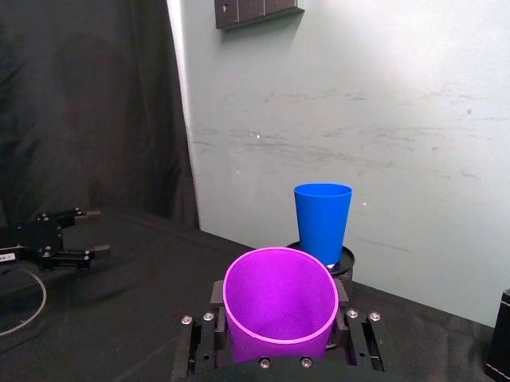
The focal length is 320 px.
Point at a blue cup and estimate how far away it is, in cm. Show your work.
Location: (323, 203)
Opposite edges: (297, 218), (345, 227)
Span in pixels = √((345 - 297)² + (227 - 218)²) = 49 px
Physical span ≈ 5.1 cm
Depth = focal length × physical span / span in pixels = 320 × 5.1 / 49 = 33.3 cm
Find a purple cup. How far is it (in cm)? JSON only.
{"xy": [280, 296], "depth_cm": 16.9}
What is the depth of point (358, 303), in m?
0.431
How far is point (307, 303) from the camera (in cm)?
16.2
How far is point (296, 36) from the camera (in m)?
0.748
